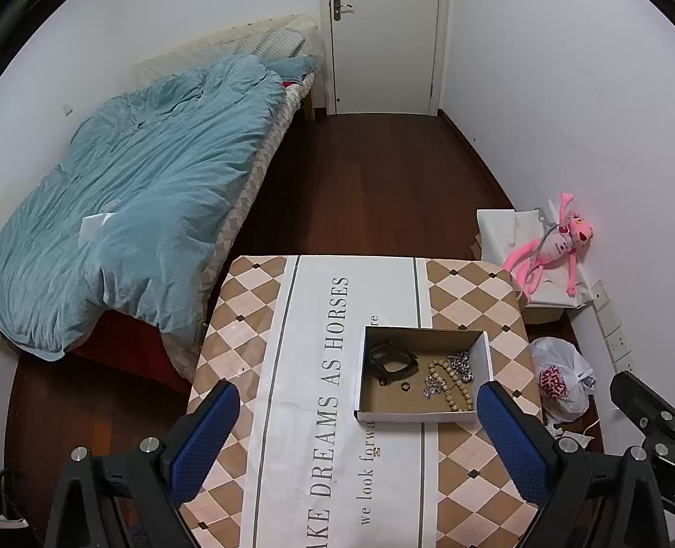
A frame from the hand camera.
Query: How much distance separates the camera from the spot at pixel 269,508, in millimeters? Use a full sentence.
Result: The spot at pixel 269,508 lies at roughly 293 mm from the camera.
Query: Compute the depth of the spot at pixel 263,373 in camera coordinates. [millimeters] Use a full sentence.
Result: The z-distance from the camera to the spot at pixel 263,373 is 427 mm.
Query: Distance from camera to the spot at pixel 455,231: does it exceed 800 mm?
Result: Yes.
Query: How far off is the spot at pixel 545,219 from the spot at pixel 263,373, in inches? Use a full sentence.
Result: From the spot at pixel 263,373 to the spot at pixel 545,219 it is 41.7 in.
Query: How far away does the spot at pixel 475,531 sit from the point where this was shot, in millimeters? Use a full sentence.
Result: Seen from the camera, the spot at pixel 475,531 lies at a depth of 244 mm.
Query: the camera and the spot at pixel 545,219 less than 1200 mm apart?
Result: Yes.
